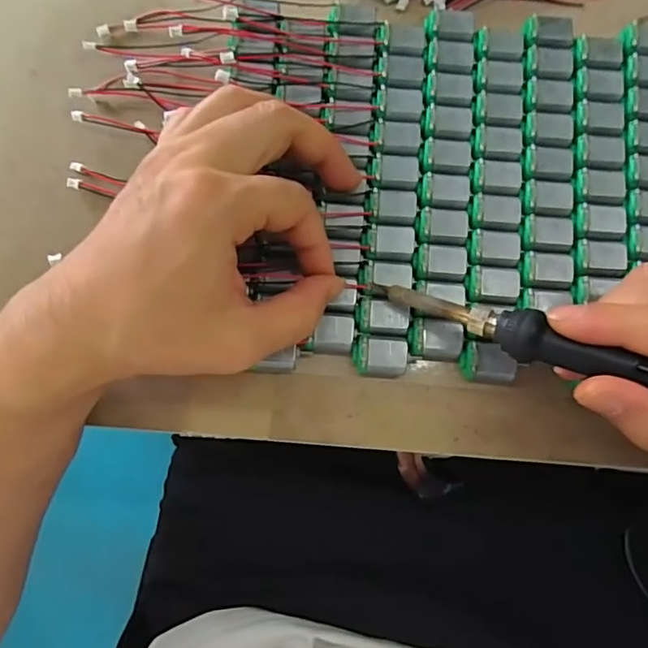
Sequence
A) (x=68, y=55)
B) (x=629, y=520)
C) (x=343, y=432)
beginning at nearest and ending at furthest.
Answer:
1. (x=343, y=432)
2. (x=68, y=55)
3. (x=629, y=520)

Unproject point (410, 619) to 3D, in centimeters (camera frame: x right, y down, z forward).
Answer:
(6.7, 22.8, 40.3)

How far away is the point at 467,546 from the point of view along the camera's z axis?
422 millimetres

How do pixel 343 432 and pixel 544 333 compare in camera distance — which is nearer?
pixel 544 333

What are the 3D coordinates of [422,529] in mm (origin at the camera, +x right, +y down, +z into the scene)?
(83, 172, 436)

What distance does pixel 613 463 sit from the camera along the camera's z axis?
0.262 metres

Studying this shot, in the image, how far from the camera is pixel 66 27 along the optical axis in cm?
30.2

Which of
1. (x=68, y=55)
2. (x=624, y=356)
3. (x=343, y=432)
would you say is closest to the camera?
(x=624, y=356)

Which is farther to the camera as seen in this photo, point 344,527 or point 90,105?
point 344,527

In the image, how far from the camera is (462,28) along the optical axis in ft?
0.940

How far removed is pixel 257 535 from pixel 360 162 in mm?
306

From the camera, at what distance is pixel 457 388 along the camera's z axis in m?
0.268

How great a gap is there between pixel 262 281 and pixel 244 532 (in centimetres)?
25.0

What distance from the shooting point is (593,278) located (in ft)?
0.864

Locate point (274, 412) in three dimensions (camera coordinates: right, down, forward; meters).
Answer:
(-0.026, 0.046, 0.268)

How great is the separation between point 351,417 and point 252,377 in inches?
2.18

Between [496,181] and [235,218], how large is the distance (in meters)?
0.150

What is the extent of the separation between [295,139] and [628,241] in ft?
0.582

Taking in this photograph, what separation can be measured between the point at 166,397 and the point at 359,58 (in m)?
0.210

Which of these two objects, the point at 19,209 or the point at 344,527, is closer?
the point at 19,209

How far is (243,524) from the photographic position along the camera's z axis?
0.424 metres

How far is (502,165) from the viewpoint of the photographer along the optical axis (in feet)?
0.900

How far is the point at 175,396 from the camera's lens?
0.270 m
